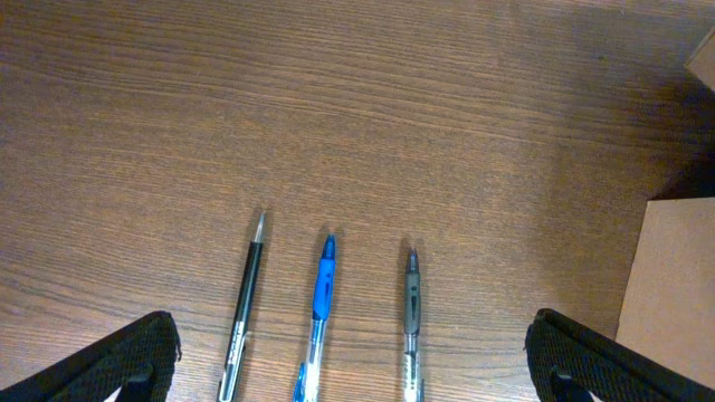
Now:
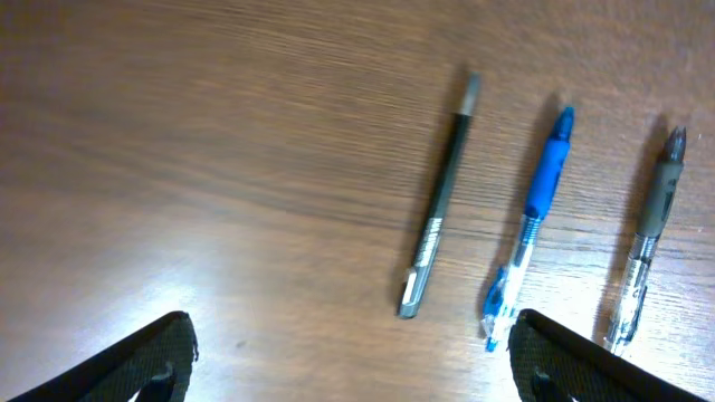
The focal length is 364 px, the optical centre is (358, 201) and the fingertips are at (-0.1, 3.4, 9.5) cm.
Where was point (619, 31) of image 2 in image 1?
[360, 185]
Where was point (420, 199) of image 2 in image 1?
[232, 307]
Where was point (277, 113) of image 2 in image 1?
[128, 243]
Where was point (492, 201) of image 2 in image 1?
[289, 307]
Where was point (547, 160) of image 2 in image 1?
[320, 273]
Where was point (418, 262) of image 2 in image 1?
[229, 361]
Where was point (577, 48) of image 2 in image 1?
[334, 195]
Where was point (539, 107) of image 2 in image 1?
[315, 236]
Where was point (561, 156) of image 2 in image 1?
[328, 271]
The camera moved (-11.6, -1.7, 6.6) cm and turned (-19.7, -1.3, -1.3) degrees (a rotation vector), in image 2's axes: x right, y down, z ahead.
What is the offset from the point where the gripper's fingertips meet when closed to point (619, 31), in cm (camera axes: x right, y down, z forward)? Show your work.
Match in image 1: (360, 185)
Lens distortion: small
Without the rotation = (360, 185) rotated by (19.7, 1.3, 1.3) degrees = (371, 52)
Shift in x = 371 - 619 = -248 px
Pixels from centre = 371 - 358 = 13 px
Depth = (focal length × move right - pixels from centre × move ahead) / shift = (364 × (-11.6) - 13 × 6.6) / (-248) = (-4222.4 - 85.8) / (-248) = -4308.2 / (-248) = 17.4 cm
Right of the camera ≈ 12.6 cm
Down from the camera ≈ -8.3 cm
From the fingertips = (right, down, depth) - fingertips = (12.6, -8.3, 17.4) - (-0.1, 3.4, 9.5) = (12.7, -11.7, 7.9) cm
Would the fingertips close on that exact spot? no
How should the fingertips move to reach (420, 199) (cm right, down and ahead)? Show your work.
Match in image 1: (232, 307)
Lens distortion: small
Without the rotation = (232, 307) rotated by (19.7, 1.3, 1.3) degrees = (245, 176)
Shift in x = 245 - 420 = -175 px
Pixels from centre = 245 - 358 = -113 px
Depth = (focal length × move right - pixels from centre × move ahead) / shift = (364 × (-11.6) - (-113) × 6.6) / (-175) = (-4222.4 - (-745.8)) / (-175) = -3476.6 / (-175) = 19.9 cm
Right of the camera = (x - centre x) × depth / focal length = (420 - 358) × 19.9 / 364 = 3.4 cm
Down from the camera = (y - centre y) × depth / focal length = (199 - 201) × 19.9 / 364 = -0.1 cm
From the fingertips = (right, down, depth) - fingertips = (3.4, -0.1, 19.9) - (-0.1, 3.4, 9.5) = (3.5, -3.5, 10.4) cm
Would the fingertips close on that exact spot? no
